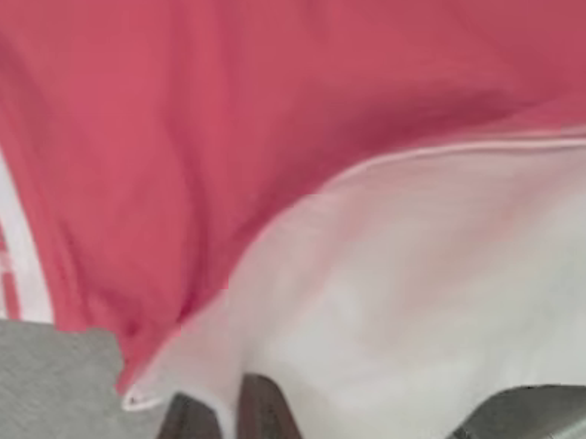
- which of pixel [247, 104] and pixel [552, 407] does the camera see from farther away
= pixel [552, 407]
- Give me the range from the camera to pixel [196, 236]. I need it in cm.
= 19.0
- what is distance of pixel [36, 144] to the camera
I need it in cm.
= 17.2
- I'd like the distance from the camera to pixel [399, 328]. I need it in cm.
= 12.9
